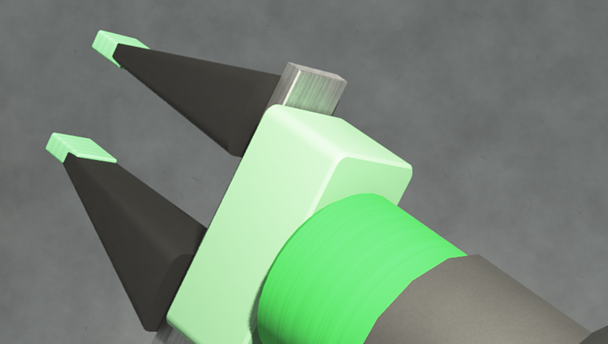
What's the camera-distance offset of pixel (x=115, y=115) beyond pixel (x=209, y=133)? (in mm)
approximately 1186 millimeters
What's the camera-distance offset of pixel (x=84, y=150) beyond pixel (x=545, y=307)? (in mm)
approximately 111 millimeters
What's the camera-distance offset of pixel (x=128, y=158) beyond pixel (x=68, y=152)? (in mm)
approximately 1123 millimeters
